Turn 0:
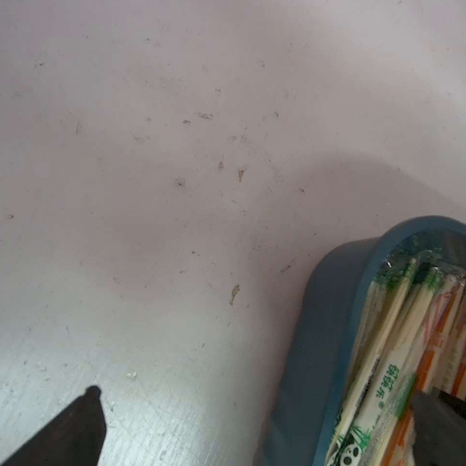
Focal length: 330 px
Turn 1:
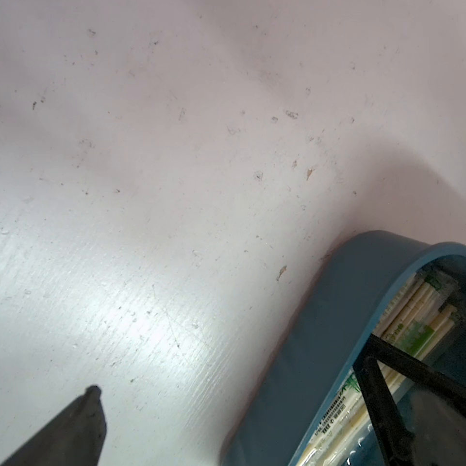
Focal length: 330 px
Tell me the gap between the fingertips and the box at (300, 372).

about 109 millimetres

